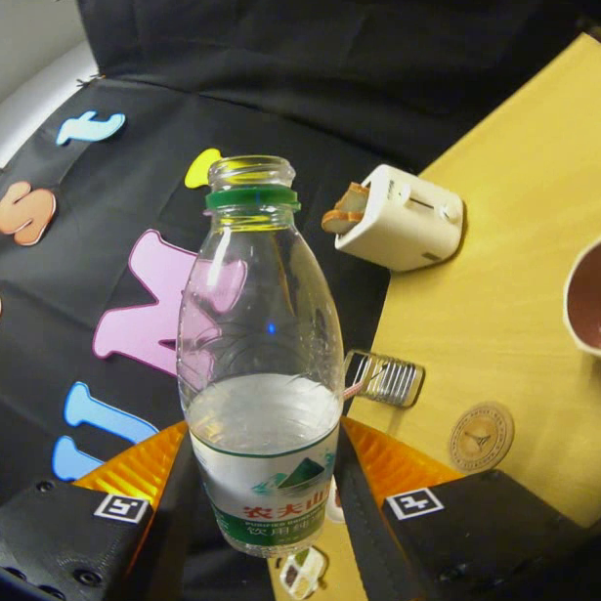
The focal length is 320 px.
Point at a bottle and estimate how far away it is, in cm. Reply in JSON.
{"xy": [259, 352], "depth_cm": 9.8}
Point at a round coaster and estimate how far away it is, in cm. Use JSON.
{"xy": [481, 440], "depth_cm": 25.7}
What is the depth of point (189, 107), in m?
0.924
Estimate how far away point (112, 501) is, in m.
0.064
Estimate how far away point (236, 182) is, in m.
0.100
